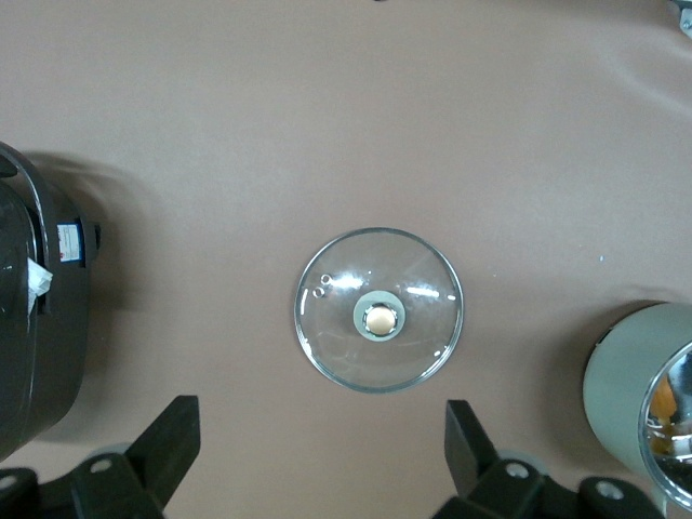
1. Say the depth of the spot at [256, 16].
Its depth is about 57.0 cm.
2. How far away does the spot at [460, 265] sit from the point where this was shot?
The camera is 60.0 cm from the spot at [460, 265].
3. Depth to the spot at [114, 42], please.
About 57.1 cm from the camera.
